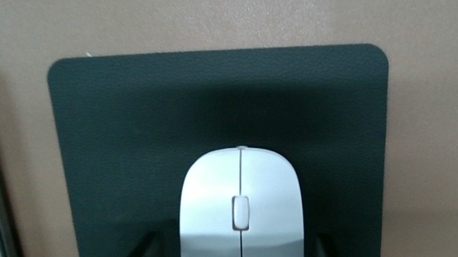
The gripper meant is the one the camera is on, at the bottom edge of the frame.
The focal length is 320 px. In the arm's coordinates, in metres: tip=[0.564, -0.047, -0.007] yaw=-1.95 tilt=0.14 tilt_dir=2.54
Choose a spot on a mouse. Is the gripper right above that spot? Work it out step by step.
Mouse: at (241, 217)
Going straight down, the gripper lands at: (239, 244)
Gap right in the picture ≈ 0.003 m
Gap up in the picture ≈ 0.022 m
Picture right, in the arm's axes = (cos(yaw), sin(yaw)) = (cos(-1.95), sin(-1.95)) = (-0.370, -0.929)
Picture up, in the arm's axes = (-sin(yaw), cos(yaw)) = (0.929, -0.370)
Move = gap right × picture right + gap up × picture up = 0.003 × (-0.370, -0.929) + 0.022 × (0.929, -0.370) = (0.019, -0.011) m
Goal = tip + move = (0.564, -0.047) + (0.019, -0.011) = (0.583, -0.058) m
Length of the move = √(0.019² + (-0.011)²) = 0.022 m
Lined up (within 0.02 m)? 0.022 ≥ 0.02, so no
